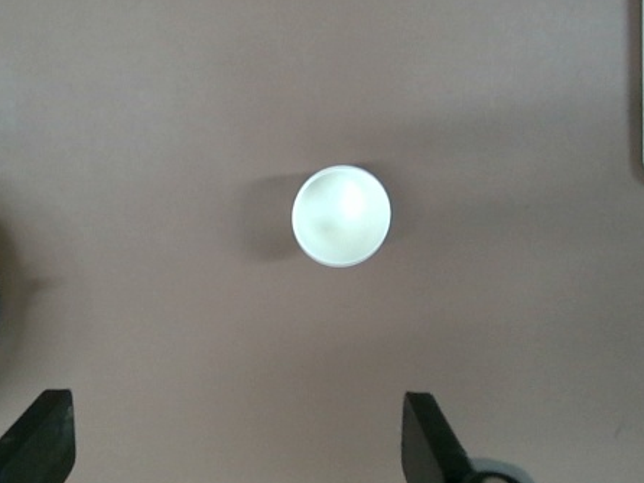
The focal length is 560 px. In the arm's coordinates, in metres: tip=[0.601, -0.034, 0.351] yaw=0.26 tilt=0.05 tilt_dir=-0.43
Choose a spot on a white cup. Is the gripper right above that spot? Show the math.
White cup: pixel (341, 211)
Going straight down, the gripper lands at: (246, 231)
Gap right in the image ≈ 0.083 m
Gap up in the image ≈ 0.020 m
Image right, in the arm's axes = (cos(yaw), sin(yaw)) = (cos(0.26), sin(0.26)) = (0.966, 0.257)
Image up, in the arm's axes = (-sin(yaw), cos(yaw)) = (-0.257, 0.966)
Move = gap right × image right + gap up × image up = 0.083 × (0.966, 0.257) + 0.020 × (-0.257, 0.966) = (0.075, 0.041) m
New position = tip + move = (0.601, -0.034) + (0.075, 0.041) = (0.676, 0.007) m
Length of the move = √(0.075² + 0.041²) = 0.085 m
Lined up (within 0.02 m)? 0.085 ≥ 0.02, so no
